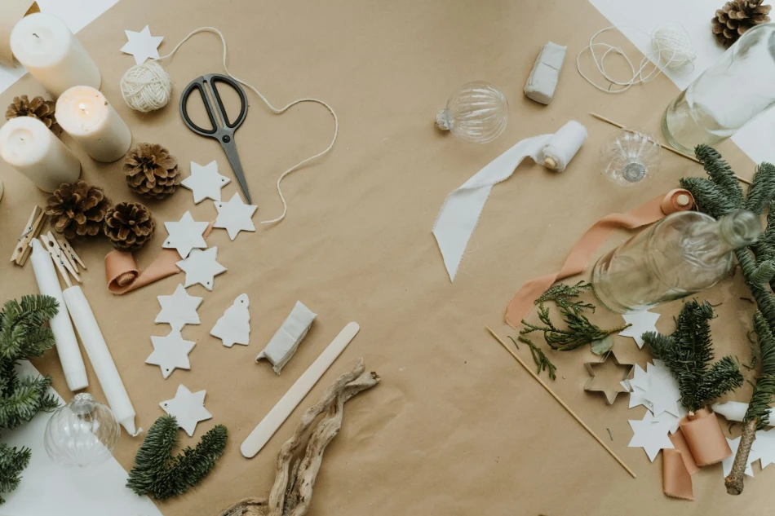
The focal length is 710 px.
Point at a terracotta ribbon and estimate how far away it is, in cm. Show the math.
Position in the image: (592, 245)
Endpoints: (506, 310), (687, 190)
Apparent size = √((687 - 506)² + (310 - 190)²) = 217 px
Actual size ≈ 25.6 cm
Distance from the camera = focal length × actual size / apparent size = 710 × 25.6 / 217 = 83.8 cm
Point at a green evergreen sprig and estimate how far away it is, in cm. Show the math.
Position in the image: (695, 358)
Endpoints: (678, 315), (713, 399)
Apparent size = √((713 - 678)² + (399 - 315)²) = 91 px
Actual size ≈ 10.2 cm
Distance from the camera = focal length × actual size / apparent size = 710 × 10.2 / 91 = 79.6 cm
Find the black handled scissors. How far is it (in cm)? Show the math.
Position in the image: (218, 119)
Endpoints: (201, 77), (249, 202)
Apparent size = √((249 - 201)² + (202 - 77)²) = 134 px
Actual size ≈ 16.2 cm
Distance from the camera = focal length × actual size / apparent size = 710 × 16.2 / 134 = 85.8 cm
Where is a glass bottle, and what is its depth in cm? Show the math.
Position in the image: (672, 258)
Endpoints: (595, 293), (759, 221)
Apparent size = √((759 - 595)² + (293 - 221)²) = 179 px
Actual size ≈ 19.0 cm
Distance from the camera = focal length × actual size / apparent size = 710 × 19.0 / 179 = 75.4 cm
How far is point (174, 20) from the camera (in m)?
0.883
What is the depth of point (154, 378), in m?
0.786
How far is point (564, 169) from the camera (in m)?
0.865
